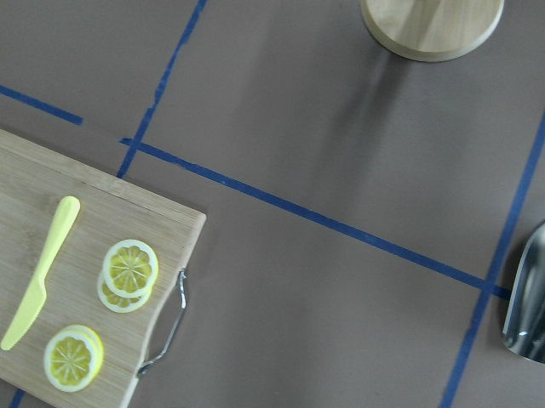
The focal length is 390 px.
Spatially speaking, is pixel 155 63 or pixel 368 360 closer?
pixel 368 360

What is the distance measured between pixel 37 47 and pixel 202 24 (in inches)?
8.08

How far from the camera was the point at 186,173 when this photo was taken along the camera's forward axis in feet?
1.429

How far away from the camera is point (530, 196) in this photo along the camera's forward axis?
1.294 ft

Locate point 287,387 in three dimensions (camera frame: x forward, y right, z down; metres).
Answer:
(0.393, 0.014, 0.185)

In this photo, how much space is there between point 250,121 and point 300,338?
23.7 centimetres

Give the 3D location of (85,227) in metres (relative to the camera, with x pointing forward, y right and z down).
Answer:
(0.421, -0.201, 0.026)

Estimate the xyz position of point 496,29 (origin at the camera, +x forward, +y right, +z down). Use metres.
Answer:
(0.423, 0.241, -0.187)

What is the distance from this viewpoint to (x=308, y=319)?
40.0cm

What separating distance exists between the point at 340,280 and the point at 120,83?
0.335m

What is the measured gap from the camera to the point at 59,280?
415mm

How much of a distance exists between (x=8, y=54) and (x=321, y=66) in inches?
15.06

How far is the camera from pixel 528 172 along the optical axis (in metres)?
0.398

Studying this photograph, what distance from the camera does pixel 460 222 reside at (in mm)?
398

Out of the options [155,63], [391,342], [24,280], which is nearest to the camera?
[391,342]

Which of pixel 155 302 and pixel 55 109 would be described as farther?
pixel 55 109

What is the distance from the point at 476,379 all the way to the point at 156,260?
0.335 m

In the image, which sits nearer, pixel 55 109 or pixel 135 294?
pixel 135 294

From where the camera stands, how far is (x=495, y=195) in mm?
398

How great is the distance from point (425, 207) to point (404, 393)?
18.4cm

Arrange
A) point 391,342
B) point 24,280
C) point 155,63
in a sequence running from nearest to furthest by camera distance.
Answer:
point 391,342
point 24,280
point 155,63

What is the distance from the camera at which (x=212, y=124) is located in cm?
44.1

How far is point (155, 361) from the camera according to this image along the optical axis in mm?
408
